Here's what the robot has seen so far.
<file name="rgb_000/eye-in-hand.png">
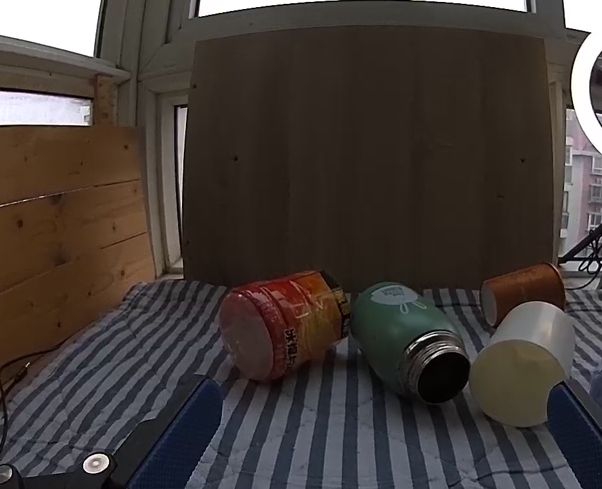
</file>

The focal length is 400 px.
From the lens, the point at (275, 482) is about 8.4 inches away.
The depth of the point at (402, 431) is 10.0 inches.
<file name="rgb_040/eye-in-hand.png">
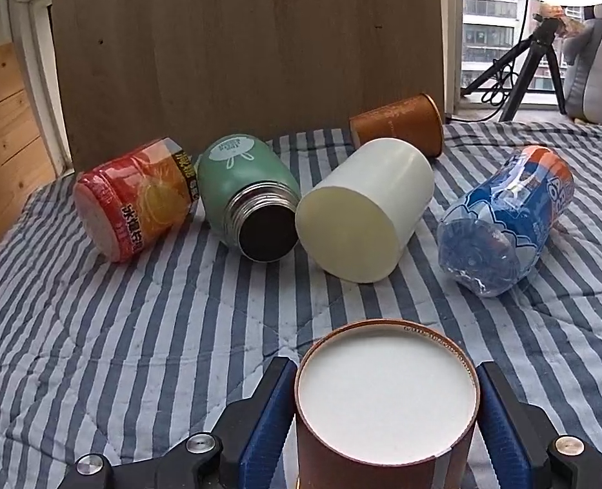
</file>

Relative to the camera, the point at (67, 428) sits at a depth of 7.7 inches.
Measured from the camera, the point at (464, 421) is 3.6 inches away.
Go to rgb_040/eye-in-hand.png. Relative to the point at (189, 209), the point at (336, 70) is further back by 4.3 inches.
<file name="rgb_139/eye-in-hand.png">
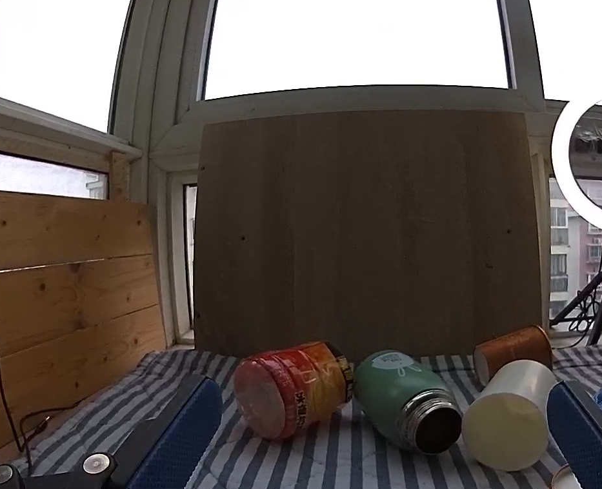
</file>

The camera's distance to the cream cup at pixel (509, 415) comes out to 9.9 inches.
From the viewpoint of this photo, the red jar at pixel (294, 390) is 13.2 inches away.
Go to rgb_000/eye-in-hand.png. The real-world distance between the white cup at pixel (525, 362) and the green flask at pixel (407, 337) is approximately 3.5 inches.
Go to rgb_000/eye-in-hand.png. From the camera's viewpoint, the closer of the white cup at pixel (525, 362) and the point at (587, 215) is the white cup at pixel (525, 362).
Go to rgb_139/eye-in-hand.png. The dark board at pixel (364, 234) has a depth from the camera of 23.2 inches.
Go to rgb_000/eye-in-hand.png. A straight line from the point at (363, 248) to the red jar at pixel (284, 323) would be 10.1 inches long.
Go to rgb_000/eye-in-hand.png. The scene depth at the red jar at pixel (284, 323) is 12.4 inches.
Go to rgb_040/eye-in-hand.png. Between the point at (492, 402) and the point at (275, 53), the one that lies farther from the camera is the point at (275, 53).
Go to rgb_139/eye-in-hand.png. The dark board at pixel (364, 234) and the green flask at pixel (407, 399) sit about 12.6 inches from each other.
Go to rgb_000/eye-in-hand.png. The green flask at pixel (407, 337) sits 11.1 inches from the camera.
